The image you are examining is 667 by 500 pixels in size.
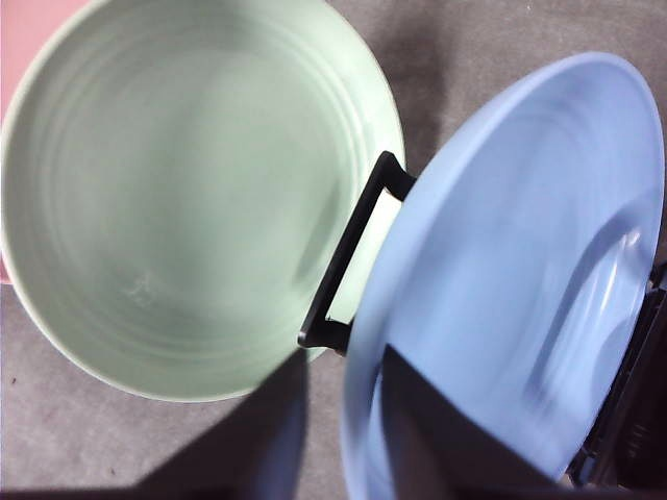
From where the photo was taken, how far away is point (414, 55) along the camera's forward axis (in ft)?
1.033

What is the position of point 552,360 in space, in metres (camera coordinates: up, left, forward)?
(-0.052, -0.098, 0.220)

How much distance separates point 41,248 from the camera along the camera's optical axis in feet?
0.616

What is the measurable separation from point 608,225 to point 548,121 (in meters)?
0.081

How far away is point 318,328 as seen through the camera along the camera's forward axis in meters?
0.226

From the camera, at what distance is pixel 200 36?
21.2cm

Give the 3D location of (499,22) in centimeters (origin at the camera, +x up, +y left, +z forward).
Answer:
(14.5, -10.1, 30.2)

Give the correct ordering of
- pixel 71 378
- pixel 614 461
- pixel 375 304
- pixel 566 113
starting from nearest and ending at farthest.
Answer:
pixel 375 304 → pixel 566 113 → pixel 614 461 → pixel 71 378

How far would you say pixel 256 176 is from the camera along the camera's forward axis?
255 millimetres

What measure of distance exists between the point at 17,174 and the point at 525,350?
21.2cm

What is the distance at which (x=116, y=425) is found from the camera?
0.331m

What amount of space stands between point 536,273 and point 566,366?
6.4cm

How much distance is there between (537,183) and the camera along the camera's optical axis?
0.165 metres

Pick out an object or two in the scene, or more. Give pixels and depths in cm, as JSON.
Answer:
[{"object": "green plate", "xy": [197, 198], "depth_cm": 24.0}]

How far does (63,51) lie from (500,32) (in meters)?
0.250

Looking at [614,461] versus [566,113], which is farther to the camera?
[614,461]

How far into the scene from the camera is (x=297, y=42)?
0.771ft

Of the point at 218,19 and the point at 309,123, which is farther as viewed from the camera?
the point at 309,123
